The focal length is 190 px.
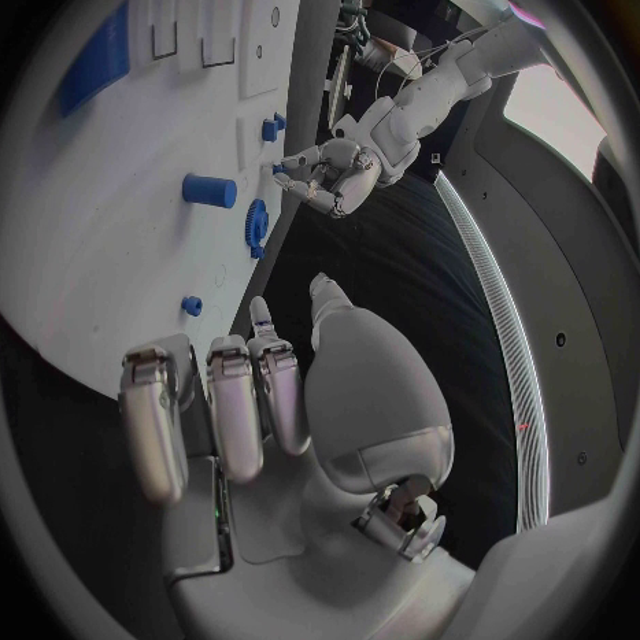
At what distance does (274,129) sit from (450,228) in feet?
7.59

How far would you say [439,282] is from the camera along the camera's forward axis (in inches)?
45.93

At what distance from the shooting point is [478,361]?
92.6 cm

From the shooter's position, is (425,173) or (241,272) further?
(425,173)

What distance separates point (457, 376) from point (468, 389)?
0.338 feet

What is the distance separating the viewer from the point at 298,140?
37.3 centimetres

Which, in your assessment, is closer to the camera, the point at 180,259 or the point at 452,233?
the point at 180,259

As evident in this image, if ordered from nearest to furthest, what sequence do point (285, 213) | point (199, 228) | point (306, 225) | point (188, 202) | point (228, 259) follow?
point (188, 202)
point (199, 228)
point (228, 259)
point (285, 213)
point (306, 225)

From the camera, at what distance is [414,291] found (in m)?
1.05

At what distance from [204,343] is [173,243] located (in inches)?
4.39

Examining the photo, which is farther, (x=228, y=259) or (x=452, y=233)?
(x=452, y=233)

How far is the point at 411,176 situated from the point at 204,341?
3167 millimetres

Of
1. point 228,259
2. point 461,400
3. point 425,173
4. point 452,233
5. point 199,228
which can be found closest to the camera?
point 199,228

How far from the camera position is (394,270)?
1.09 meters

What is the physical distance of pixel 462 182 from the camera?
176.1 cm

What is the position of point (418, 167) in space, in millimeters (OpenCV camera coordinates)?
(1588, -1946, 2318)

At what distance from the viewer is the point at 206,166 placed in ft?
0.38

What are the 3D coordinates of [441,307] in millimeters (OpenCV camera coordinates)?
(800, -63, 1054)

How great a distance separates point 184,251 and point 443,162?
3458 mm

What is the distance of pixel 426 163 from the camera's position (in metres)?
2.23

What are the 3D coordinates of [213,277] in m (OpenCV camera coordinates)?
(-0.116, -0.037, 0.178)

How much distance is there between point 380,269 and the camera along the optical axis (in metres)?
1.06

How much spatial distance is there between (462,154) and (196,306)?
316.4cm
